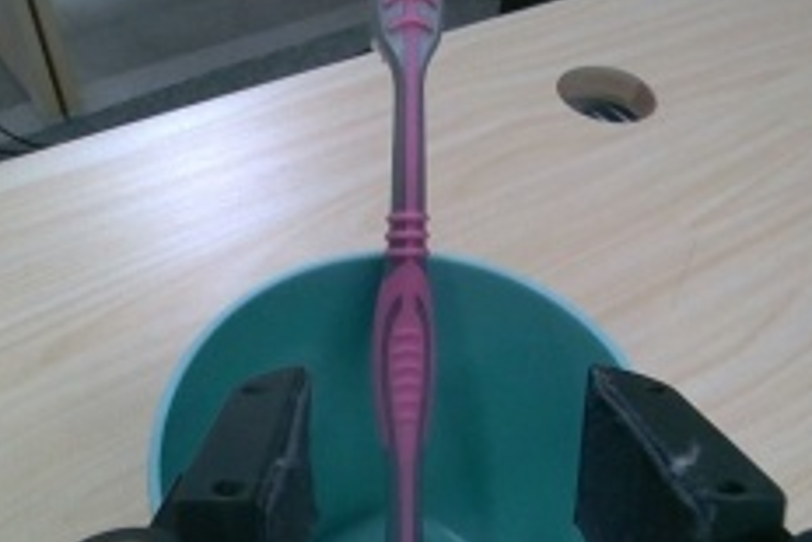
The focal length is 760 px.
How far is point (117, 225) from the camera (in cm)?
30.0
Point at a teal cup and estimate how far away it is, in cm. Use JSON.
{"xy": [544, 396], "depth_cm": 16.3}
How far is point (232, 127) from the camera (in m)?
0.344
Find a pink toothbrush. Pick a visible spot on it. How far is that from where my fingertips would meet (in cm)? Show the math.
Where the fingertips would meet: at (439, 431), depth: about 11.4 cm
Pink toothbrush: at (404, 396), depth: about 15.2 cm
Forward = object depth - fingertip depth = 15.2 - 11.4 = 3.8 cm
Right of the fingertips: about -0.4 cm
Down from the fingertips: about -0.4 cm
Distance = sqrt(forward^2 + right^2 + down^2) = sqrt(3.8^2 + (-0.4)^2 + (-0.4)^2) = 3.8 cm
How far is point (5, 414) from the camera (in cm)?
24.4
